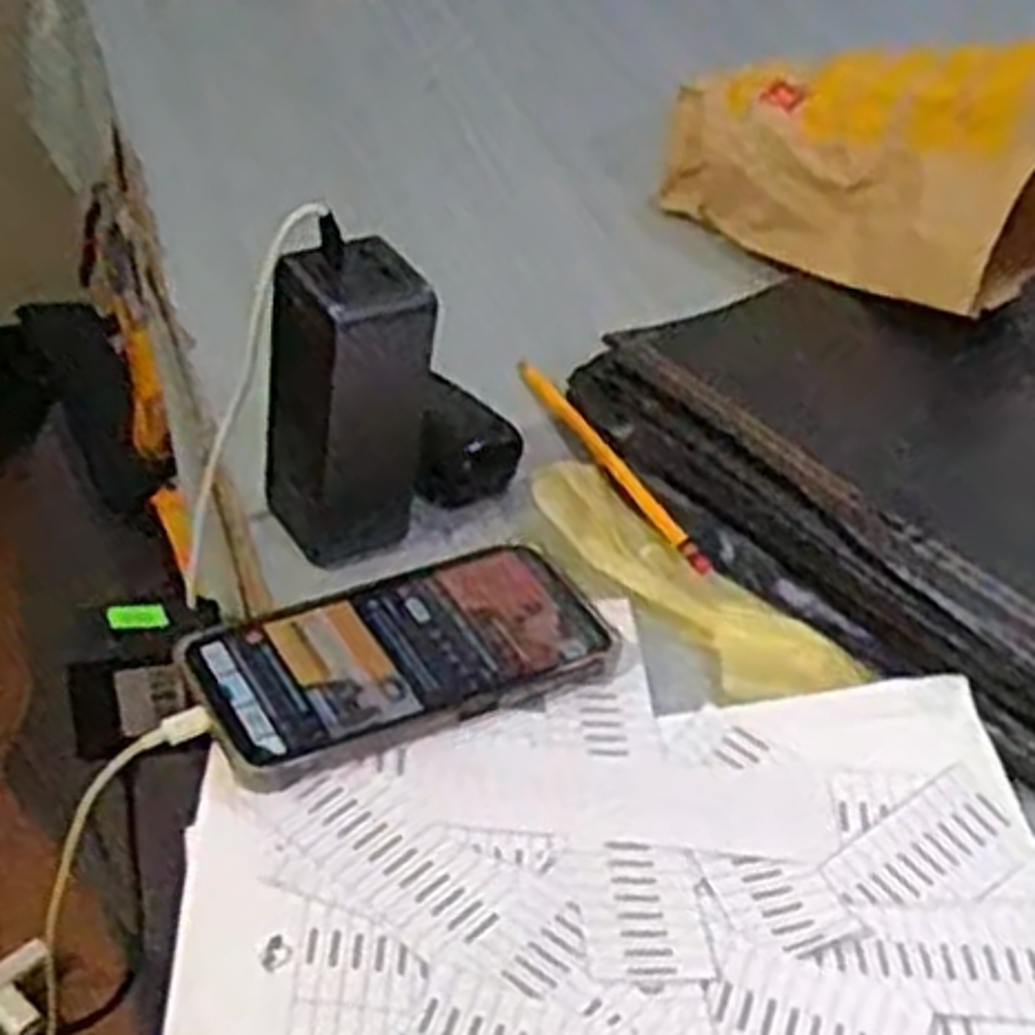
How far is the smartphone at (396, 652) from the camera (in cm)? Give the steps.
Edge pixels: (211, 731), (589, 597)
True size parallel to the image plane ≈ 16.3 cm
Apparent size = sqrt((589 - 211)^2 + (731 - 597)^2) = 401 px
Focal length ≈ 1460 px
Distance = focal length * true size / apparent size = 1460 * 16.3 / 401 = 59.3 cm
